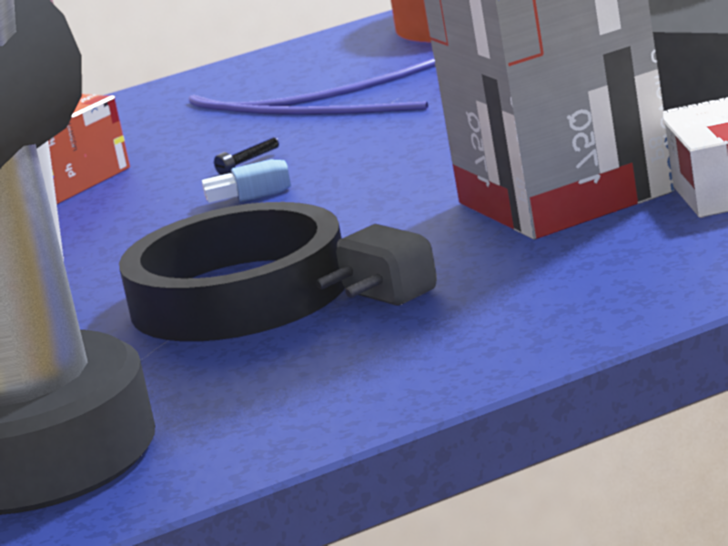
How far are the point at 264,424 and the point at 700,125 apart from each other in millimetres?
253

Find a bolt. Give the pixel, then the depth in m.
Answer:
(247, 154), 1.126 m

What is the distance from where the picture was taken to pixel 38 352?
0.804 metres

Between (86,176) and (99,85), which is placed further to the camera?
(99,85)

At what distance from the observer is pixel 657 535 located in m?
1.882

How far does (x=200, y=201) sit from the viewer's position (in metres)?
1.092

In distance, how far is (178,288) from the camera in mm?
918

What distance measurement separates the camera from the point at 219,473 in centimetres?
80.5

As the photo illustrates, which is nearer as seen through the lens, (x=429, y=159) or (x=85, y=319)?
(x=85, y=319)

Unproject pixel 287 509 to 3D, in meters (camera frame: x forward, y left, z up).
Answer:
(0.792, 0.027, -0.082)

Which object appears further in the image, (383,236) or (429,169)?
(429,169)

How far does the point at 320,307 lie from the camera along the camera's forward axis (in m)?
0.934

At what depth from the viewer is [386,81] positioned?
1222 millimetres

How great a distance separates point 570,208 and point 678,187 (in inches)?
2.02

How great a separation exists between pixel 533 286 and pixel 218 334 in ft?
0.422

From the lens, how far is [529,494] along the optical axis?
181.6cm

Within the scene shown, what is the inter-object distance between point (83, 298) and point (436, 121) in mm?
235

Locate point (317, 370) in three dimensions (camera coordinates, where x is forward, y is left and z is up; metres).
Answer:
(0.875, 0.018, -0.038)
